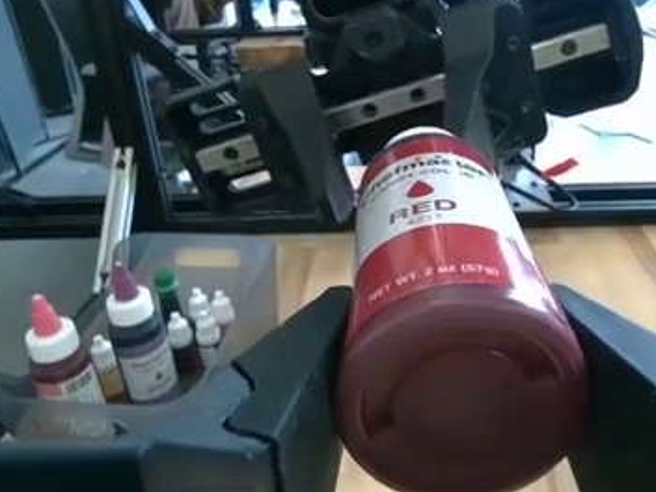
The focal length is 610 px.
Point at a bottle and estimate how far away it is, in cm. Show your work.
Pixel: (461, 403)
Edges: (354, 304), (570, 329)
Apparent size = √((570 − 354)² + (329 − 304)²) = 217 px
Physical size ≈ 3.0 cm
Depth = focal length × physical size / apparent size = 610 × 3.0 / 217 = 8.4 cm
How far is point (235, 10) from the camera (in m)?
1.75
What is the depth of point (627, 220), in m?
0.66
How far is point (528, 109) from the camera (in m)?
0.23
